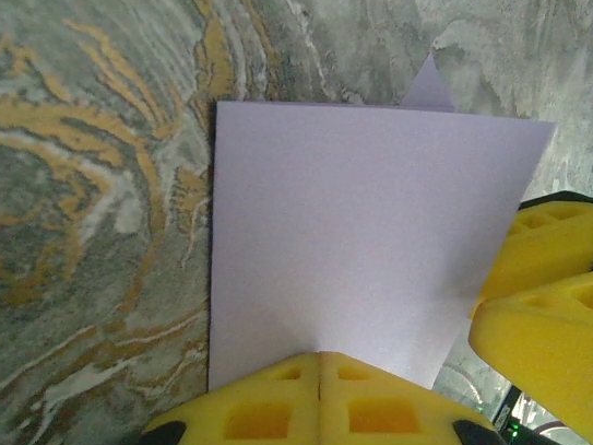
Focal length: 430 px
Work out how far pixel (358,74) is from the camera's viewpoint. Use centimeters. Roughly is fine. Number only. 8
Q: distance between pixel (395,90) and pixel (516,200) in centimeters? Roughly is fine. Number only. 6
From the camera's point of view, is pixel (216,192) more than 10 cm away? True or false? false
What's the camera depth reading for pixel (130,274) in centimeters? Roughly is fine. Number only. 6
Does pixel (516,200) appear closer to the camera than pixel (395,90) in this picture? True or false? false
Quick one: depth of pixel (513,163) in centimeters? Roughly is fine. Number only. 12
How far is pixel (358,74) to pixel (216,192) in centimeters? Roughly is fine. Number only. 4
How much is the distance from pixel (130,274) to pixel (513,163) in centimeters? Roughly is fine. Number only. 10
